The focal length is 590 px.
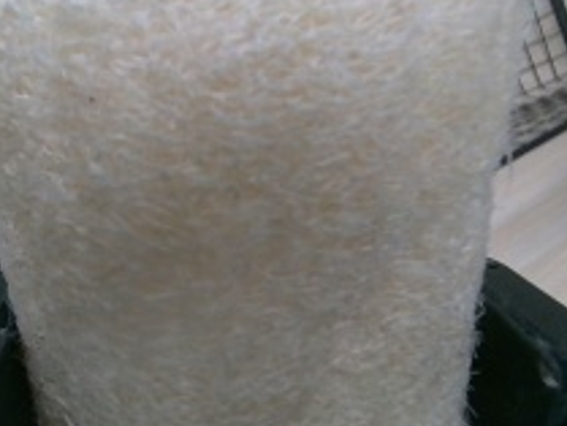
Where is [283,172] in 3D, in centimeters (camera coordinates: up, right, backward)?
(0.4, 0.0, -5.3)

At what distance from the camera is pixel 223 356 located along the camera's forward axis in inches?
2.33

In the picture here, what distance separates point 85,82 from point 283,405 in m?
0.04

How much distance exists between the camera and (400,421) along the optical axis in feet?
0.22

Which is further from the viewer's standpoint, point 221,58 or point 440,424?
point 440,424

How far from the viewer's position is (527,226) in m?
0.37

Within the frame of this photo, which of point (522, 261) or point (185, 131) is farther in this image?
point (522, 261)

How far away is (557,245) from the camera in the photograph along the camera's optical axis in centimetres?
37.9

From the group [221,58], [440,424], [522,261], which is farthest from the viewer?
[522,261]

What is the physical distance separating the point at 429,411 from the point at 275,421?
19 mm

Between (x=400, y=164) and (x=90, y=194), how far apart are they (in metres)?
0.03

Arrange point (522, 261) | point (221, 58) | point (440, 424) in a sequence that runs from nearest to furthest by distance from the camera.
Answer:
point (221, 58)
point (440, 424)
point (522, 261)

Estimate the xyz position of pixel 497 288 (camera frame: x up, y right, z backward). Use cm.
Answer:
(-1.1, 3.0, -8.9)

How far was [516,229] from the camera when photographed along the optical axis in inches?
14.41

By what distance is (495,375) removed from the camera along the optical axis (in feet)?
0.28

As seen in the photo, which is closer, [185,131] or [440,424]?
[185,131]

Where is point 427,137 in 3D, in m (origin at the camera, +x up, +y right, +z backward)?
(0.007, 0.013, -0.058)

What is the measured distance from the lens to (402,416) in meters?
0.07

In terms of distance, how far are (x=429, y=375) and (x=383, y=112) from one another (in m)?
0.03

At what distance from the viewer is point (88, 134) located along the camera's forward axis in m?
0.05

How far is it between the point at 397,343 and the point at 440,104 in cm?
2.5

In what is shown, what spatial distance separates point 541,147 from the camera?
375mm
